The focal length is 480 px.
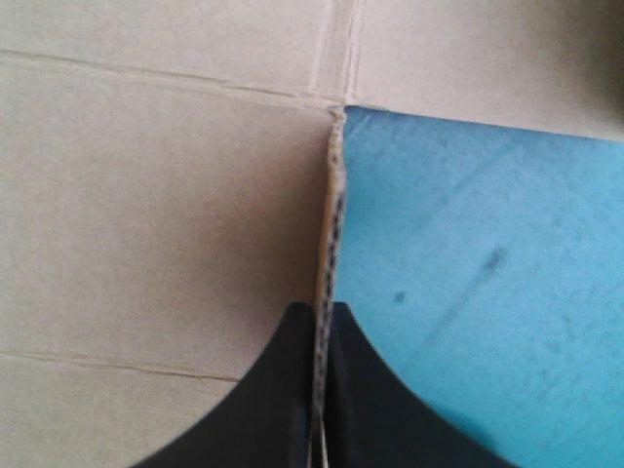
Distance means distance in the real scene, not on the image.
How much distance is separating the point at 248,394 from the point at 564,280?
151mm

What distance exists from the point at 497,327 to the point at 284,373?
131mm

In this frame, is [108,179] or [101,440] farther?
[101,440]

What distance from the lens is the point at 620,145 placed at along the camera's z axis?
0.572ft

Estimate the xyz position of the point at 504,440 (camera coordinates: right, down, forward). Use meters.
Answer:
(0.080, 0.095, 0.202)

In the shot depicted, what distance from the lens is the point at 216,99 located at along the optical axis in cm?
16.4

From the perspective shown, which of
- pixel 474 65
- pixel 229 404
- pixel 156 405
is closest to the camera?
pixel 229 404

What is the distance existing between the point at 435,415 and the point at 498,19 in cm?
13.7

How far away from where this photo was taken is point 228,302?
0.181m

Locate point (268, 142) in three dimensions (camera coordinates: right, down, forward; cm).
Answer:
(-1.5, -2.4, 16.7)

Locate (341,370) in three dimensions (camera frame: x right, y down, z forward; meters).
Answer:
(0.005, 0.029, 0.087)

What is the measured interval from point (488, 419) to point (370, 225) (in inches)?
3.83

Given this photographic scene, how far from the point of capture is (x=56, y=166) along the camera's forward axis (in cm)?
16.6

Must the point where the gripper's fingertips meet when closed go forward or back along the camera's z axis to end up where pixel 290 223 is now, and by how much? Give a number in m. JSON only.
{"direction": "forward", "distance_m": 0.052}

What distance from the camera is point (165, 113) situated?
164mm

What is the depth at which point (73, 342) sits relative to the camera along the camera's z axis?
182 mm

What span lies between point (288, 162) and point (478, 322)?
97 millimetres

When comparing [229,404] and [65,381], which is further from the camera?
[65,381]

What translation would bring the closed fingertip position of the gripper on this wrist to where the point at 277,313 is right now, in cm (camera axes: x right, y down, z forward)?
(-1.4, 0.6, 6.0)

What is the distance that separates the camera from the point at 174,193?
17.0cm

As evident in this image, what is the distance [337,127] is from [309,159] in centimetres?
1.5

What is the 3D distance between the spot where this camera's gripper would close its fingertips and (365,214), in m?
0.064

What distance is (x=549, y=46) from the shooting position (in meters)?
0.165

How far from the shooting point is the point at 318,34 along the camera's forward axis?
16.0 centimetres

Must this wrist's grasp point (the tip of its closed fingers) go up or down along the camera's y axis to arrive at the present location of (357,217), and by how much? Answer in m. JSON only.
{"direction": "up", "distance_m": 0.030}

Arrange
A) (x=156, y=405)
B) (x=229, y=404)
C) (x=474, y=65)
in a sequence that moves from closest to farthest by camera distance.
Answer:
(x=229, y=404), (x=474, y=65), (x=156, y=405)

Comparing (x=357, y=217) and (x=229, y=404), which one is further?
(x=357, y=217)
